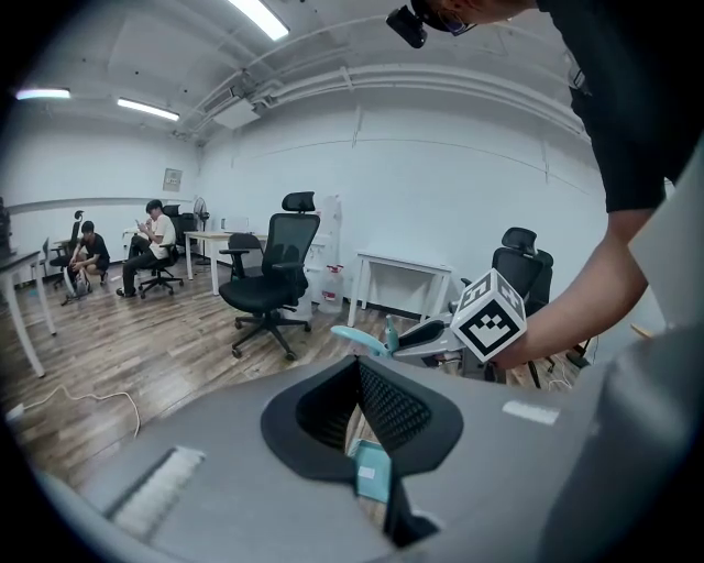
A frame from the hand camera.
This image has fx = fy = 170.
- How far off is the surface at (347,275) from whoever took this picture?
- 216.1 cm
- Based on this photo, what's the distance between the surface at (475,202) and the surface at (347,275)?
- 177.7 cm
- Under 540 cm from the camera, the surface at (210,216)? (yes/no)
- yes
